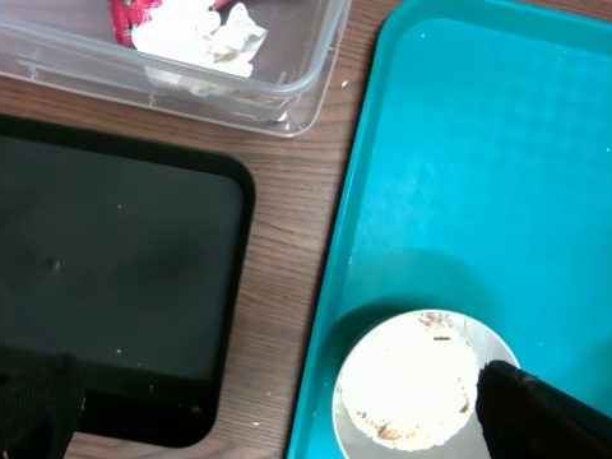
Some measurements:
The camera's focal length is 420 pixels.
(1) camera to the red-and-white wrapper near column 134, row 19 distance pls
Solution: 25.8 centimeters
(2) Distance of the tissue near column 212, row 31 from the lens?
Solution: 25.8 centimeters
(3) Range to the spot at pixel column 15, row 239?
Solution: 28.2 centimeters
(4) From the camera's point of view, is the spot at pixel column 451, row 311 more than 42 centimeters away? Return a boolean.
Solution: false
